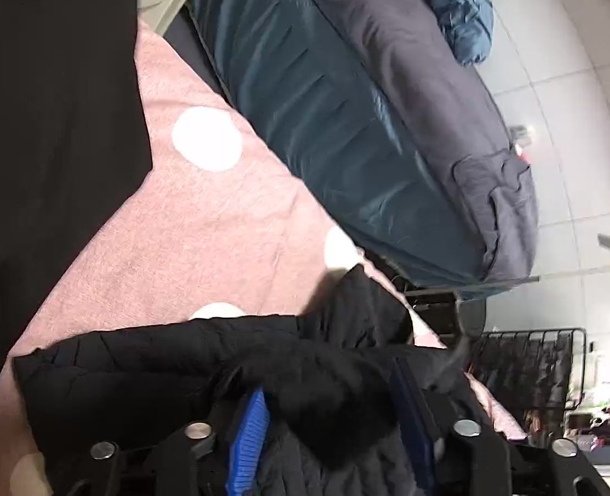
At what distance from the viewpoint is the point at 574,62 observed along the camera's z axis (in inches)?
33.82

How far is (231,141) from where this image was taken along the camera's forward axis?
1.016ft

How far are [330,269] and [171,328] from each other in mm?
196

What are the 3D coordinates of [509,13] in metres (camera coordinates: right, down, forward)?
(0.804, -1.006, 0.946)

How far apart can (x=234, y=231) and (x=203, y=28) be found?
1131mm

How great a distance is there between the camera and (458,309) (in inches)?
44.16

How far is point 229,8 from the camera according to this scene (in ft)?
2.967

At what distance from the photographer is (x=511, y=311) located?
144.4cm

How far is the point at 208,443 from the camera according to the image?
73 mm

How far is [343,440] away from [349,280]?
0.753 feet

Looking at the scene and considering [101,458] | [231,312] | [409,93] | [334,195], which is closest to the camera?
[101,458]

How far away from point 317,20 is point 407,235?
0.653 meters

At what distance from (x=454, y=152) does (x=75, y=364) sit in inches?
31.06

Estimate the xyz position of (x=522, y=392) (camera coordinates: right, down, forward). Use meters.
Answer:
(0.830, 0.544, 1.004)

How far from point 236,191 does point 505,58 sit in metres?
1.371

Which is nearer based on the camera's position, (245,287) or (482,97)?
(245,287)

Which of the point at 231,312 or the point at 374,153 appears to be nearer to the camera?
the point at 231,312

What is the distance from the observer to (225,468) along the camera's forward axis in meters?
0.064

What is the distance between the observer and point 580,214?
1070mm

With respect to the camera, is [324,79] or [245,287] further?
[324,79]

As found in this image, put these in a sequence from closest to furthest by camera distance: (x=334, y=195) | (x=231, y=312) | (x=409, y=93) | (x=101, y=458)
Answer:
(x=101, y=458), (x=231, y=312), (x=409, y=93), (x=334, y=195)

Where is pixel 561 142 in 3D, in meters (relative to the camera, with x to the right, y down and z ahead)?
(1.029, -0.462, 1.033)

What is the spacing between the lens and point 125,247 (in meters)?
0.226
